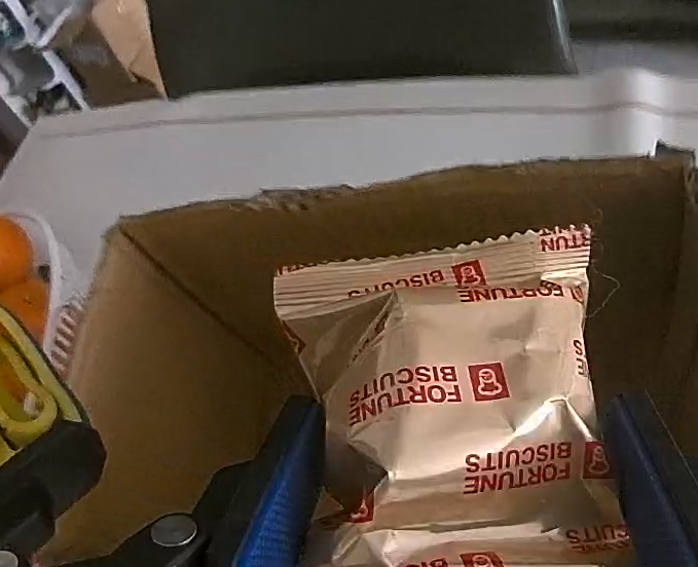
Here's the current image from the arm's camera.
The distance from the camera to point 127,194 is 52.7 cm.
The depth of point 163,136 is 55.0 cm.
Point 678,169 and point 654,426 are 11.4 cm apart.
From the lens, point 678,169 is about 17.7 cm away.
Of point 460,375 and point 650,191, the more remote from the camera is point 650,191.
